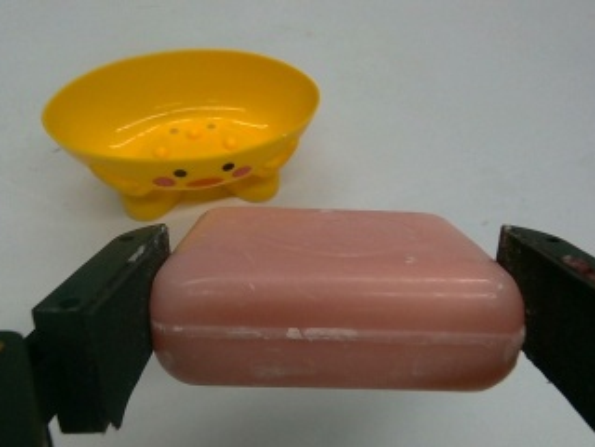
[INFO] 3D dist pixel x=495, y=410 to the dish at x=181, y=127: 8 inches
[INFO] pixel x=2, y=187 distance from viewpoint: 9 inches
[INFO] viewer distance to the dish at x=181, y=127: 9 inches
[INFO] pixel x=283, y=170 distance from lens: 10 inches
